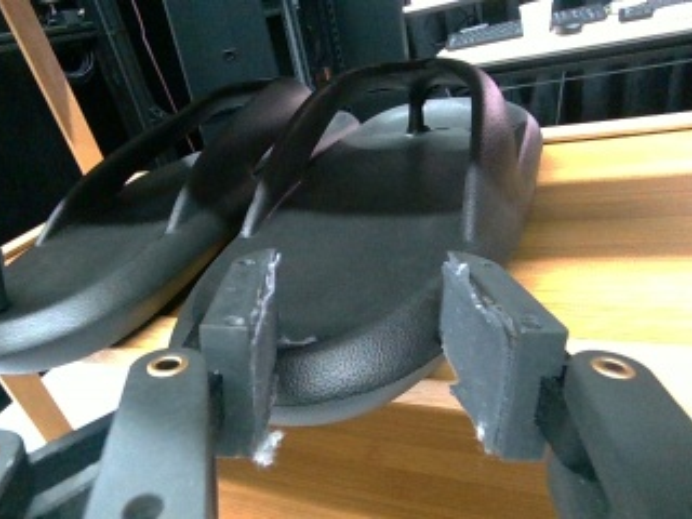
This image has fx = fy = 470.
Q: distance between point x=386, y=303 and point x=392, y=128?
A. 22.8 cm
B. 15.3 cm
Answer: B
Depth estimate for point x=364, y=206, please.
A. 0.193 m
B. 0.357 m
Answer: A
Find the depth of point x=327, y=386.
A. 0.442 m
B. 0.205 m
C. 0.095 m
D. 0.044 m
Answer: C
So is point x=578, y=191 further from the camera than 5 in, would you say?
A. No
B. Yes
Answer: B
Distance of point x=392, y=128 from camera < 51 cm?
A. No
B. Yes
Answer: B
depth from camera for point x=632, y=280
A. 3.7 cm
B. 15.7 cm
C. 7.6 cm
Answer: B
